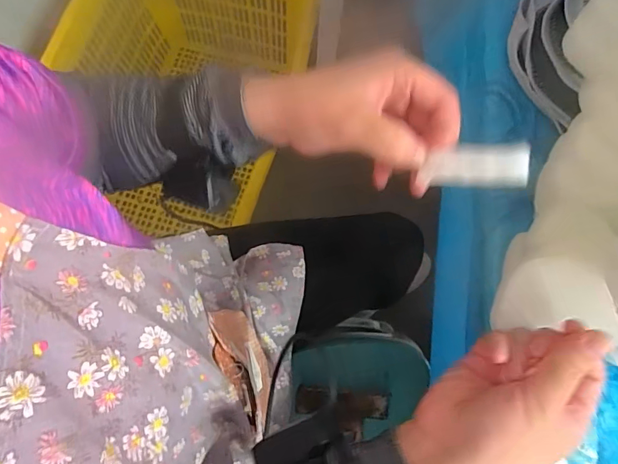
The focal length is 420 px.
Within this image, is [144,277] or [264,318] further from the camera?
[264,318]

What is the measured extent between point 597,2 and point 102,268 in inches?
14.86

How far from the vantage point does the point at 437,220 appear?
624mm

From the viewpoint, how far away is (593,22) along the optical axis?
11.67 inches

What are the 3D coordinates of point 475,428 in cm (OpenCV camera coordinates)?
(9.6, 11.3, 25.2)

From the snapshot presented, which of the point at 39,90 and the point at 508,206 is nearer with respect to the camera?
the point at 39,90

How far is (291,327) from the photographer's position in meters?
0.588

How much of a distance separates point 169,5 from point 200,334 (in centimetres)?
107.1

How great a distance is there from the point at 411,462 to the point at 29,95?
1.029 ft

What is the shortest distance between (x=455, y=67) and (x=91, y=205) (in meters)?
0.461

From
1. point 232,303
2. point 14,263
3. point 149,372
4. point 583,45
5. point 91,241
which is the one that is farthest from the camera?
point 232,303

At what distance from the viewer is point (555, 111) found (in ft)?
1.391

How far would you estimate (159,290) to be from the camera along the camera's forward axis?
0.981 feet

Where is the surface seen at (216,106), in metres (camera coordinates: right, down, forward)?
(-0.066, -0.089, 0.296)

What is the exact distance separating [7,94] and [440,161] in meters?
0.246

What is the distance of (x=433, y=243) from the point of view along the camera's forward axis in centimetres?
63.0

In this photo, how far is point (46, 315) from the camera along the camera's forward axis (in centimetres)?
21.2

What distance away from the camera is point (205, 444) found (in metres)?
0.331

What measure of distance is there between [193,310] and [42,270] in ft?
0.462

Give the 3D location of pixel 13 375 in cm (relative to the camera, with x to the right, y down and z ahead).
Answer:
(-13.2, 6.4, 19.1)

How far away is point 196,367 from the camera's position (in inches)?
12.24

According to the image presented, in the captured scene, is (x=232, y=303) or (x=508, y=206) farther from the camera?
(x=232, y=303)

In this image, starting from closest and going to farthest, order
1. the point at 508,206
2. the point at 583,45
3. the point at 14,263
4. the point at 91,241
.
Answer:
the point at 14,263, the point at 91,241, the point at 583,45, the point at 508,206
